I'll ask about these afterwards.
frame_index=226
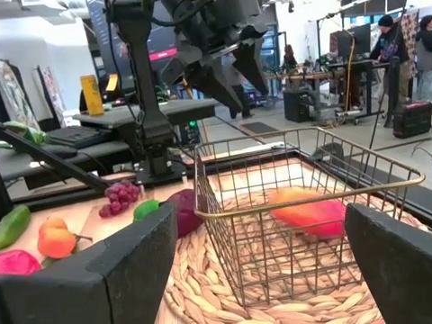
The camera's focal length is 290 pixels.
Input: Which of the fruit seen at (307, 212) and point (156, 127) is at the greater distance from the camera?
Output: That would be point (156, 127).
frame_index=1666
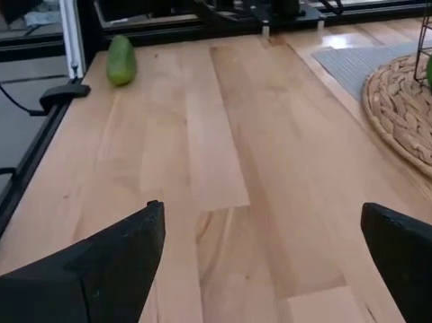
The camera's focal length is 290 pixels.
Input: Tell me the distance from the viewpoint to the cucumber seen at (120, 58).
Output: About 43.2 cm from the camera.
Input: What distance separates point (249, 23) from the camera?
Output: Its depth is about 53.7 cm.
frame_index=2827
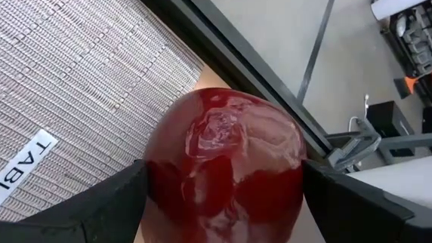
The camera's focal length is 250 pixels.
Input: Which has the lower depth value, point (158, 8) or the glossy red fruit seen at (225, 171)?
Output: Closer: the glossy red fruit seen at (225, 171)
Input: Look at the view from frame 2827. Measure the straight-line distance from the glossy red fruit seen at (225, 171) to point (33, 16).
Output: Somewhere around 12.0 cm.
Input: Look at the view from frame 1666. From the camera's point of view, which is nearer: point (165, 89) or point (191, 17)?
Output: Point (165, 89) is closest.
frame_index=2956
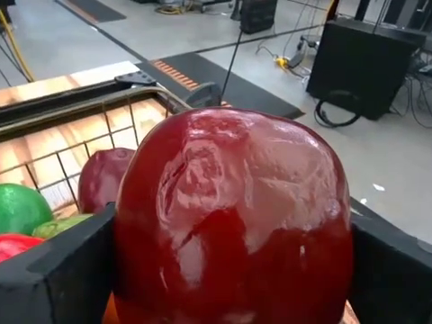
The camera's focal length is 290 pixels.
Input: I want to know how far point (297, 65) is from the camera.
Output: Roughly 285.3 cm.
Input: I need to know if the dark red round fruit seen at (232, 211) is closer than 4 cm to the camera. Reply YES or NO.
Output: NO
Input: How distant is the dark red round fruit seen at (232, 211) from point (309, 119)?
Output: I get 220.6 cm.
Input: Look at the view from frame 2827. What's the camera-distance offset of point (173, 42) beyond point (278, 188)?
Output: The gap is 7.0 cm.
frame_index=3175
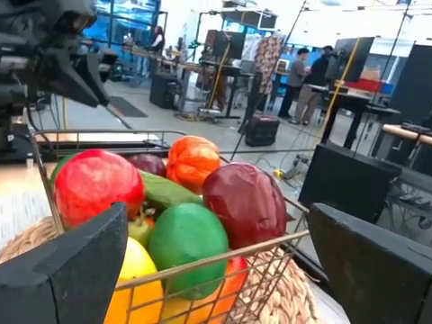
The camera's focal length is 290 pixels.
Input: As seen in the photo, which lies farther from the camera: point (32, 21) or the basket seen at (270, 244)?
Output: point (32, 21)
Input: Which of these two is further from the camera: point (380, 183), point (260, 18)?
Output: The farther one is point (260, 18).
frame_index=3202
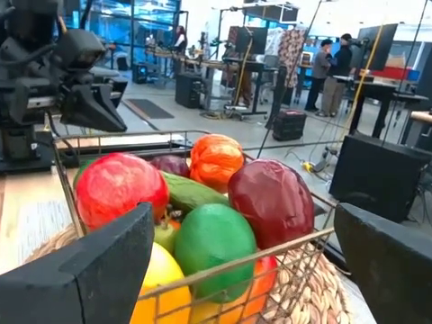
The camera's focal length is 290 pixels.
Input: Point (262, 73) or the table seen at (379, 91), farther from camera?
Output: Probably point (262, 73).
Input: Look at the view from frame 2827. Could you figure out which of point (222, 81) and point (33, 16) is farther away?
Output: Point (222, 81) is further.
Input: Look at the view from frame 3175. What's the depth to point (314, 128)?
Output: It's roughly 449.3 cm from the lens.
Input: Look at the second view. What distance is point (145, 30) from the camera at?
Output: It's about 55.9 cm away.
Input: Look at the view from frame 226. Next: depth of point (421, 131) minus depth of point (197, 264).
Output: Point (421, 131) is farther by 305.0 cm.
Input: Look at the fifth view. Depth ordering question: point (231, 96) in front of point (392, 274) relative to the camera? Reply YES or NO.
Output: NO
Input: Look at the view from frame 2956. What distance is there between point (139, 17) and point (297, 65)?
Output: About 224.9 cm.
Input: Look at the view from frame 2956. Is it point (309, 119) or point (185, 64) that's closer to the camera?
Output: Point (309, 119) is in front.
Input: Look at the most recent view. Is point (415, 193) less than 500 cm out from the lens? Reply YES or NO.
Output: YES
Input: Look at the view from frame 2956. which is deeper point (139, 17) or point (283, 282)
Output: Point (139, 17) is the more distant one.
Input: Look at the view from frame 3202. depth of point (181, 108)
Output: I'd say 500.4 cm.
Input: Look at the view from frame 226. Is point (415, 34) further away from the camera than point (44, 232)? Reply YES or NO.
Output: YES
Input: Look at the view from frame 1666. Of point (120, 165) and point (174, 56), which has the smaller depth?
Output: Pretty sure it's point (120, 165).
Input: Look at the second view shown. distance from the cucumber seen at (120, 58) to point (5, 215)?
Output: I get 26.7 cm.
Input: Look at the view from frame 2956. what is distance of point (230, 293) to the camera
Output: It's roughly 6.6 cm from the lens.
